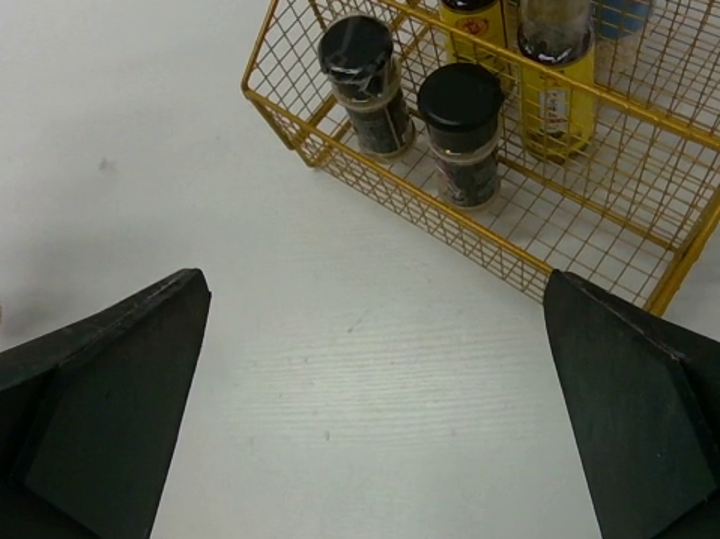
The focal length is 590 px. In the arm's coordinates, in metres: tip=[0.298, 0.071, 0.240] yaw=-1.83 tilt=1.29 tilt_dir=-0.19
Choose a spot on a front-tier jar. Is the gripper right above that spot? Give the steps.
Front-tier jar: at (364, 83)
Where the gripper would land: (476, 389)
Error right in the image ≈ -0.034 m
Error up in the image ≈ 0.141 m
Image right, in the arm's axes = (cos(yaw), sin(yaw)) = (cos(-1.83), sin(-1.83)) = (-0.256, -0.967)
Image up, in the arm's axes = (-sin(yaw), cos(yaw)) = (0.967, -0.256)
Move = error right * image right + error up * image up = -0.034 * (-0.256, -0.967) + 0.141 * (0.967, -0.256) = (0.145, -0.003) m
Goal = tip + move = (0.298, 0.071) + (0.145, -0.003) = (0.443, 0.068) m
Length of the move = sqrt(0.145^2 + (-0.003)^2) = 0.145 m
Lined up (within 0.02 m)? 0.145 >= 0.02, so no
